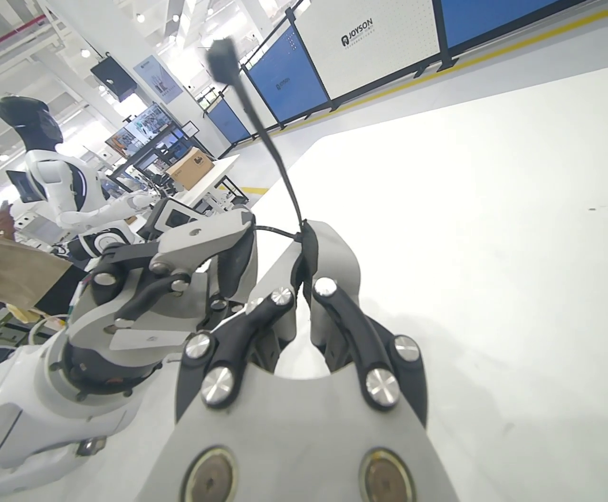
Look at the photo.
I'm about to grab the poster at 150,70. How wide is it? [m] around 0.316 metres
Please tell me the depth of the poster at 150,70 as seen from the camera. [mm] around 2798 millimetres
